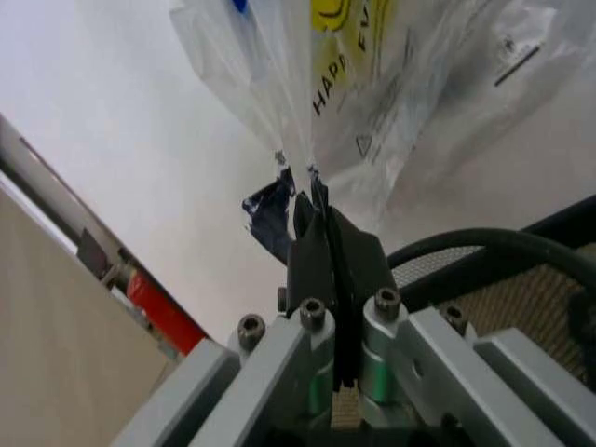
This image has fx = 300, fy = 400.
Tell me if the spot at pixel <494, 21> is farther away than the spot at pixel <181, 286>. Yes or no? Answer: No.
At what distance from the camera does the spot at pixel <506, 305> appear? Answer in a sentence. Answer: The depth is 440 mm.
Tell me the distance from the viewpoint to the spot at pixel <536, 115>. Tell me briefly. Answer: Roughly 354 mm from the viewpoint.
